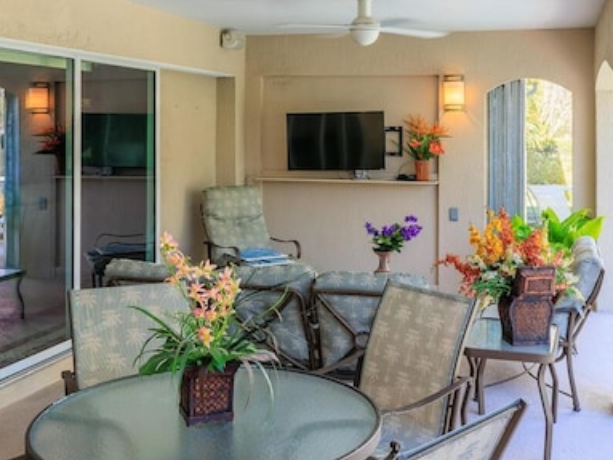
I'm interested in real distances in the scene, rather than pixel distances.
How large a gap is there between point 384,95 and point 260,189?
61.2 inches

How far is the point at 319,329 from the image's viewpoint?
3.86 meters

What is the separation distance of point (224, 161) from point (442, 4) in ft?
9.13

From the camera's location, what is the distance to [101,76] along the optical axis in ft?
18.6

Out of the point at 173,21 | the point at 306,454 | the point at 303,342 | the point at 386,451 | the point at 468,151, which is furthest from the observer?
the point at 468,151

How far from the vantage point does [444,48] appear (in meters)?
7.52

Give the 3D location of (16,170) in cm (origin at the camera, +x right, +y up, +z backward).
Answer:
(-189, 39, -493)

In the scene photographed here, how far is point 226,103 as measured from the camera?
7702 millimetres

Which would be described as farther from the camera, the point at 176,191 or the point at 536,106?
the point at 536,106

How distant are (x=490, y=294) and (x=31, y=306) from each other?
2.99 metres

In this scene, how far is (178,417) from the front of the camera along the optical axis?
2.38 m

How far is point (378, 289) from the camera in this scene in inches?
147

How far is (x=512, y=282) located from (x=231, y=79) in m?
4.38

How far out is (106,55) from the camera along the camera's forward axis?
18.0 feet

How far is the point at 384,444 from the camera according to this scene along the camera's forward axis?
2.88 meters

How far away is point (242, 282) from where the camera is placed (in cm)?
386

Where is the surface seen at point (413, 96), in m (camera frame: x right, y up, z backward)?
(1.05, 1.31, -7.71)

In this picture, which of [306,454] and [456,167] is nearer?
[306,454]

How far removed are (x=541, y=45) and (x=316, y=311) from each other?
4.65 metres

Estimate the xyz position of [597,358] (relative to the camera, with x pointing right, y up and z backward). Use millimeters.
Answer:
(2071, -909, -5833)

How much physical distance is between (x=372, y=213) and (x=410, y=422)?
4880 mm

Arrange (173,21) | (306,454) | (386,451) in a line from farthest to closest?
(173,21) → (386,451) → (306,454)

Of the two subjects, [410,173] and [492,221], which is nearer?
[492,221]
